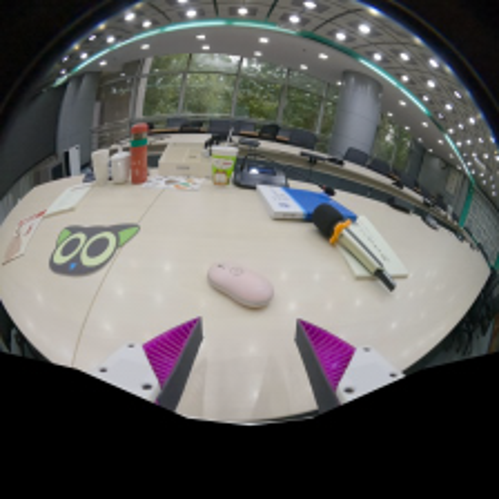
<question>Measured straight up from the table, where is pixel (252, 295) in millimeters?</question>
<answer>Approx. 23 millimetres</answer>
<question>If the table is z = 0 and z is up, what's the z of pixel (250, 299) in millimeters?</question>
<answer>Approx. 20 millimetres</answer>
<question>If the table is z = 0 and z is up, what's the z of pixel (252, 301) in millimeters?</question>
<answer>Approx. 18 millimetres</answer>
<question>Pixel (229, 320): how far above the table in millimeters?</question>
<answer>Approx. 0 millimetres</answer>
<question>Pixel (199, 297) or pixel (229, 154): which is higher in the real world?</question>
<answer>Pixel (229, 154)</answer>
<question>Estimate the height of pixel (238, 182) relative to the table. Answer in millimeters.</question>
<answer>Approx. 18 millimetres</answer>
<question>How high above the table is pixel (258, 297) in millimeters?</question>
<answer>Approx. 23 millimetres</answer>
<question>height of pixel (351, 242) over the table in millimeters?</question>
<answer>Approx. 40 millimetres</answer>
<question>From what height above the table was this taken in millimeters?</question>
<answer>Approx. 231 millimetres</answer>
